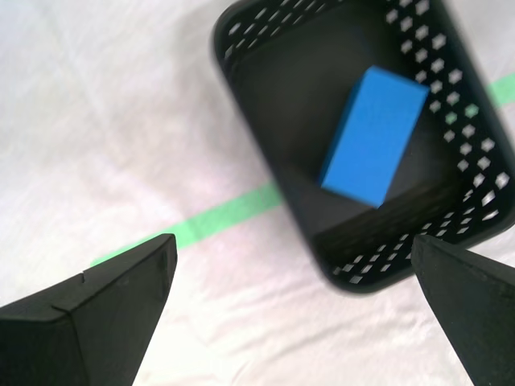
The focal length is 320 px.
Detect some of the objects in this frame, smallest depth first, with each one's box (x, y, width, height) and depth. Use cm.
blue rectangular block: [319, 67, 109, 140], 20.0 cm
black plastic basket: [214, 0, 301, 292], 24.1 cm
green tape strip: [91, 183, 191, 83], 25.2 cm

